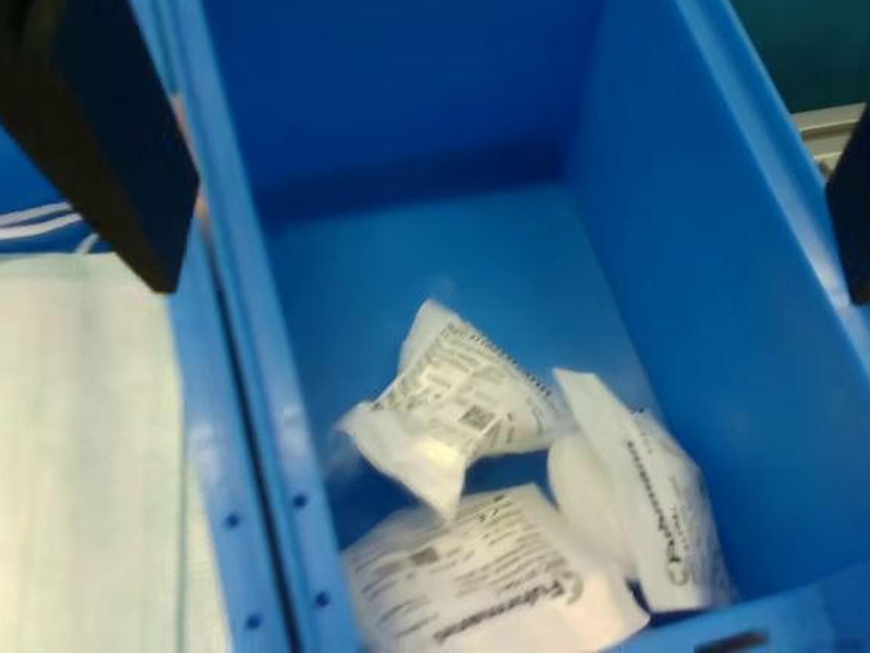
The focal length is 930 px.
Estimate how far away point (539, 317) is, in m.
0.35
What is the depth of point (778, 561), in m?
0.27
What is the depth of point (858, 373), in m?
0.22
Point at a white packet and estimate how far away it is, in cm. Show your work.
Position in the image: (655, 480)
Opposite edges: (618, 400), (702, 607)
Span in the image = sqrt((702 - 618)^2 + (607 - 400)^2) = 223 px
Actual span: about 6.0 cm
Depth = focal length * actual span / span in the image = 930 * 6.0 / 223 = 25.0 cm
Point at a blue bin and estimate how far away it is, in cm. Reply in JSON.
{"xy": [528, 128], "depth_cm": 36.5}
